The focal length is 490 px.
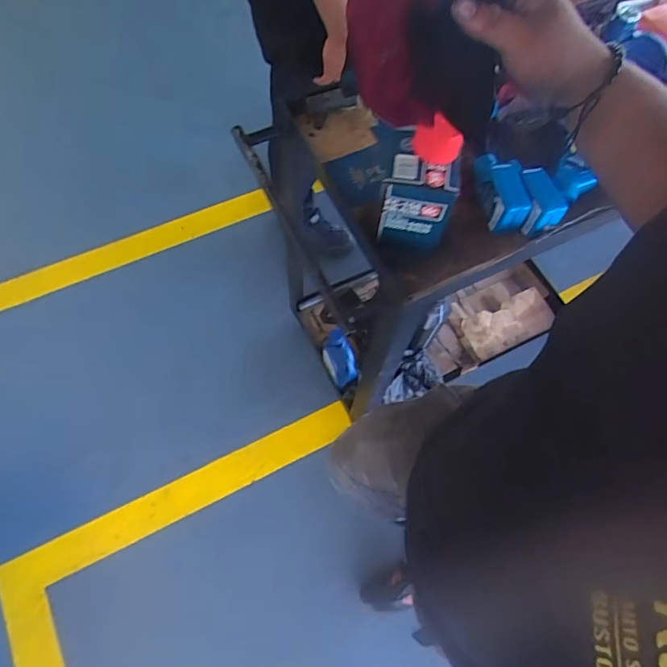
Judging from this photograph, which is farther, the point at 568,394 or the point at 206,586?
the point at 206,586

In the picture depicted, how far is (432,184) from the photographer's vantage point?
25.95 inches

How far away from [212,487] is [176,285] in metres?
0.679

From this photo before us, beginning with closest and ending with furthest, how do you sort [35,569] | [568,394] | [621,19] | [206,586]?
[568,394]
[621,19]
[35,569]
[206,586]

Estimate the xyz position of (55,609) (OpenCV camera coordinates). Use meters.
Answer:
(-0.720, 0.716, 1.275)

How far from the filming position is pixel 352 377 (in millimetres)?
1364

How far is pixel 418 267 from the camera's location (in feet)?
2.537

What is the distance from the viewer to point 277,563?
1.518 m

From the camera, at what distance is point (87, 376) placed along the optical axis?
1.617 metres

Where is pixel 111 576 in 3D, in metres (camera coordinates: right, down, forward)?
(-0.600, 0.657, 1.329)

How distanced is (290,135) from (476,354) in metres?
0.915

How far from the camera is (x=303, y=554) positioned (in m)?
1.541

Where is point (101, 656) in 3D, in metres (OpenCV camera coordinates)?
(-0.611, 0.849, 1.292)

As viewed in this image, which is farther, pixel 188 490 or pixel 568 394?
pixel 188 490

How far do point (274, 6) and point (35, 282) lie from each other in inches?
44.41

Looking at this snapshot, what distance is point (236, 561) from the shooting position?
1.470 m

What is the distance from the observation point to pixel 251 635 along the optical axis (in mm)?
1491

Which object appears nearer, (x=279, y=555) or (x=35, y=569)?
(x=35, y=569)

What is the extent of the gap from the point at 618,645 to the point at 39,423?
1.722m

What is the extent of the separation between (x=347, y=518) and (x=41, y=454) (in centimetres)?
99.7

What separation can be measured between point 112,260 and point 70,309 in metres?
0.206

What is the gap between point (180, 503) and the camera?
1379 millimetres

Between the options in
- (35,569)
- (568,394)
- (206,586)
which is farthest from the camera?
(206,586)
